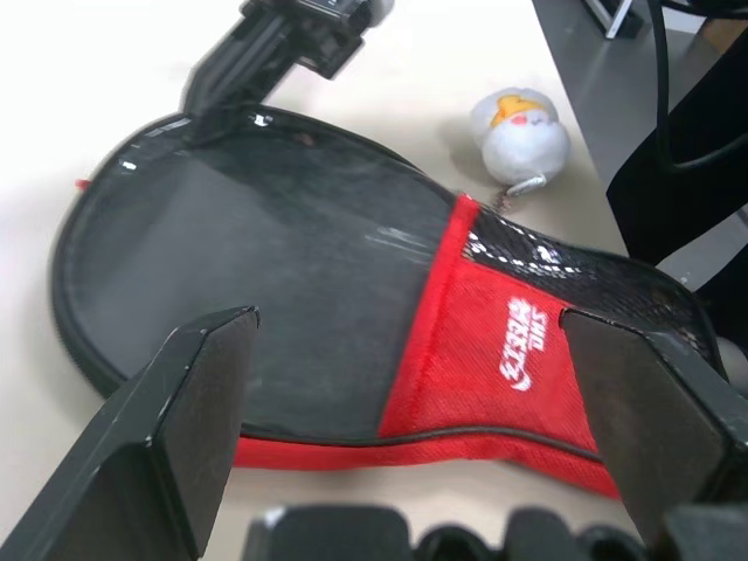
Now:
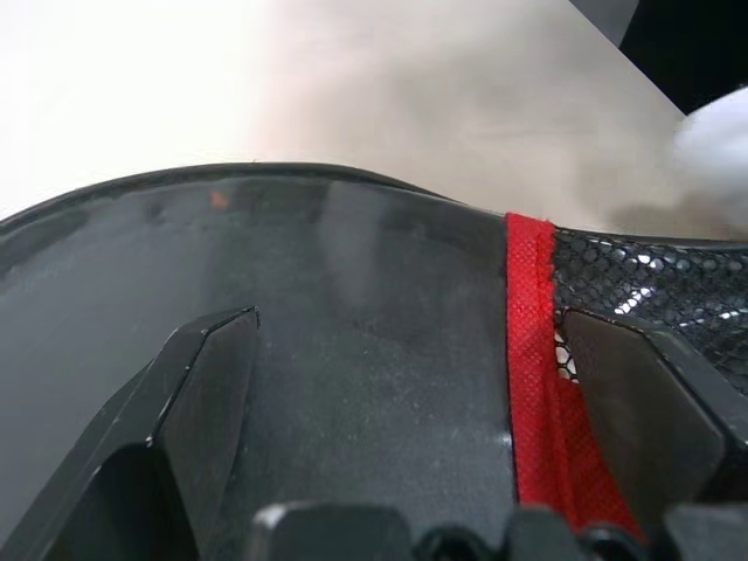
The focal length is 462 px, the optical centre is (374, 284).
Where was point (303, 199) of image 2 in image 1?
[359, 173]
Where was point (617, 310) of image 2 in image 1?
[510, 264]
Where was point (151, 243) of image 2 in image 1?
[270, 178]
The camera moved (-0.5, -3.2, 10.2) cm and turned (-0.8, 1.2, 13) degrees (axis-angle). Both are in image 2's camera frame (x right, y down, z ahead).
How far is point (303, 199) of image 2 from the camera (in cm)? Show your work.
Match in image 1: (359, 173)
Lens distortion: small
Without the rotation = (359, 173) rotated by (0.8, -1.2, -13) degrees = (324, 173)
Parallax in y = 173 − 199 = -26 px
Pixels from centre = 173 − 284 = -111 px
Depth = (focal length × move down − pixels from centre × move ahead) / parallax = (462 × (-3.2) − (-111) × 10.2) / (-26) = (-1478.4 − (-1132.2)) / (-26) = -346.2 / (-26) = 13.3 cm
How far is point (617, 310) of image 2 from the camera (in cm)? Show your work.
Match in image 1: (510, 264)
Lens distortion: small
Without the rotation = (510, 264) rotated by (0.8, -1.2, -13) degrees = (491, 229)
Parallax in x = 491 − 617 = -126 px
Pixels from centre = 491 − 374 = 117 px
Depth = (focal length × move right − pixels from centre × move ahead) / parallax = (462 × (-0.5) − 117 × 10.2) / (-126) = (-231 − 1193.4) / (-126) = -1424.4 / (-126) = 11.3 cm
